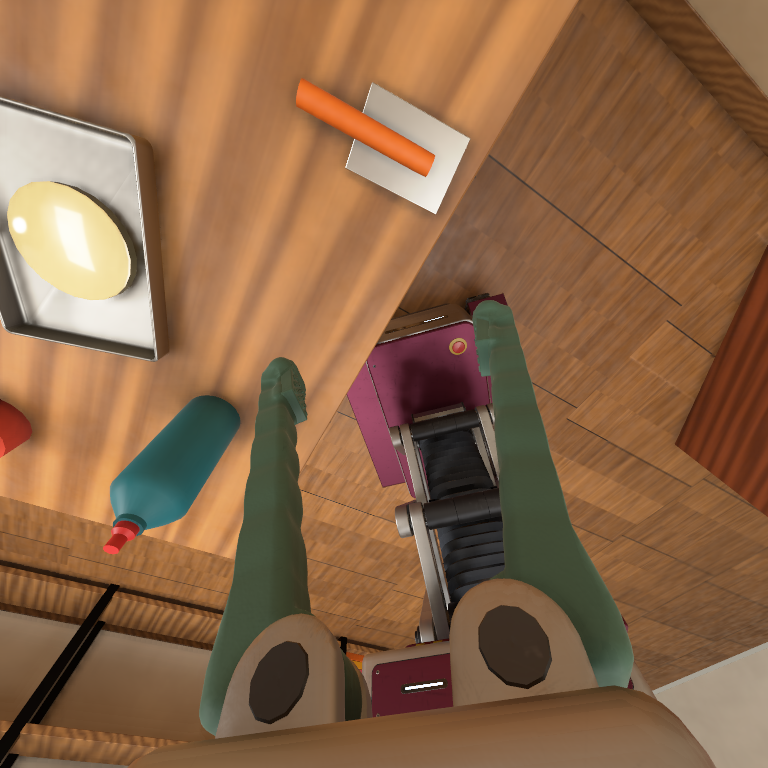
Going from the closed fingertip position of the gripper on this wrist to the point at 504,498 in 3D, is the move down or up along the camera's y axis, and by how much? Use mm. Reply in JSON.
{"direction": "down", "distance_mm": 43}

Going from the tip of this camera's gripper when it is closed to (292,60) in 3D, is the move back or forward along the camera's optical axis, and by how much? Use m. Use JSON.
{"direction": "forward", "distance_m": 0.043}

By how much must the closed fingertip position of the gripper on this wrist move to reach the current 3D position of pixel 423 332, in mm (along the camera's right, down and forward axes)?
(104, -117, 649)

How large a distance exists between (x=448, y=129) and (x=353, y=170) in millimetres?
75

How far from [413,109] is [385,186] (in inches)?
2.01

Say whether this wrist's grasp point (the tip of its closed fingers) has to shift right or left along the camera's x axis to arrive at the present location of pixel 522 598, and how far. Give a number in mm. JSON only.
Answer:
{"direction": "right", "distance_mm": 21}

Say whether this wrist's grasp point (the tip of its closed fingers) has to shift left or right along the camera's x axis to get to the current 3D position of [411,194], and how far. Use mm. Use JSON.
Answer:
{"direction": "right", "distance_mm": 22}

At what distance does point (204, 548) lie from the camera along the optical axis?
47.4 centimetres

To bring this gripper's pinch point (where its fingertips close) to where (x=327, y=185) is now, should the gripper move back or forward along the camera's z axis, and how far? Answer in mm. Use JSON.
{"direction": "forward", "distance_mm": 79}

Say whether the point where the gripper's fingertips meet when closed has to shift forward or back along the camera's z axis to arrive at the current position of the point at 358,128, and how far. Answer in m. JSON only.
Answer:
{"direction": "forward", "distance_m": 0.048}

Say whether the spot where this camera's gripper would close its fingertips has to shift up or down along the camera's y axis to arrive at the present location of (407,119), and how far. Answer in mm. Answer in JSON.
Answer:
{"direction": "up", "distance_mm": 174}

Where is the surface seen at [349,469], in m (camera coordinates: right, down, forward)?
(-0.155, 0.385, 1.401)

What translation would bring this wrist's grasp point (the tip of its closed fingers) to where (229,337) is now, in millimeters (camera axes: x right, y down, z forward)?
(-155, -28, 140)

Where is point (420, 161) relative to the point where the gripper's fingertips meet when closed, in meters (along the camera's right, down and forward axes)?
(0.027, -0.147, 0.060)

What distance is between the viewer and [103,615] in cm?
183.0

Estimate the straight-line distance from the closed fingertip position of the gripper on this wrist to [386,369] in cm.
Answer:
69.2

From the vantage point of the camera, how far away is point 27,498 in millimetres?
413

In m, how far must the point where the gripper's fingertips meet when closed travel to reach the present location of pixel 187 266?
0.22

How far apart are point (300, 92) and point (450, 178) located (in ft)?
0.39

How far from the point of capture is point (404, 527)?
521 mm
